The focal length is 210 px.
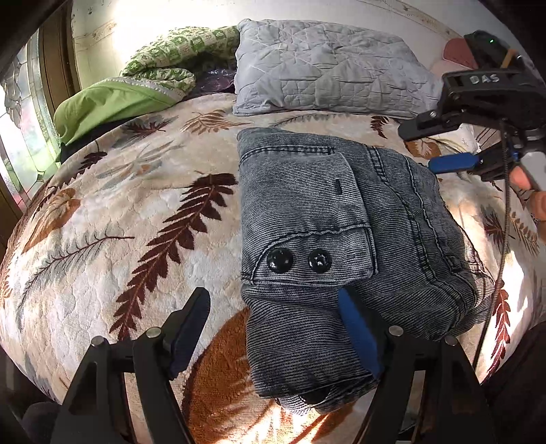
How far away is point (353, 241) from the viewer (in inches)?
4.71

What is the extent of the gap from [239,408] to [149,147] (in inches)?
16.99

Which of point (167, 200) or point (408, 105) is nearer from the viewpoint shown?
point (167, 200)

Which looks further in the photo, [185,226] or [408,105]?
[408,105]

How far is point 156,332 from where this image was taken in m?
0.068

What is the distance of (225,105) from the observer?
47.1 centimetres

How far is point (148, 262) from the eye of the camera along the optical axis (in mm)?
163

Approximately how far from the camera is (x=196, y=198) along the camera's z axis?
21.9 cm

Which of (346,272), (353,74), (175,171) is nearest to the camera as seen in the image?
(346,272)

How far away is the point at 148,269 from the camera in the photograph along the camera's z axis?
0.159 metres

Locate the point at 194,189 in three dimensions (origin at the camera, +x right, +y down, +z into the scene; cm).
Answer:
(-9.2, -5.4, 23.2)

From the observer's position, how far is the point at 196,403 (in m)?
0.099

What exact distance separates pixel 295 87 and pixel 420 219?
1.392ft

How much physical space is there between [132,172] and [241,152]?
225 mm

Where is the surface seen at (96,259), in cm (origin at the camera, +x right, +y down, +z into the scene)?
(-18.4, 2.6, 16.0)

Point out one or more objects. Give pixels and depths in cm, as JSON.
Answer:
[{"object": "leaf-patterned bedspread", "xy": [130, 219], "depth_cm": 19.7}, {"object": "grey quilted pillow", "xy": [328, 68], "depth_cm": 36.7}, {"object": "green patterned blanket", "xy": [148, 75], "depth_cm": 37.9}, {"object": "grey-blue denim pants", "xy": [345, 246], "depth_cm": 11.9}]

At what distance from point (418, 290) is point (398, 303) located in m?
0.018

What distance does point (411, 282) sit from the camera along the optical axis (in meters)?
0.108
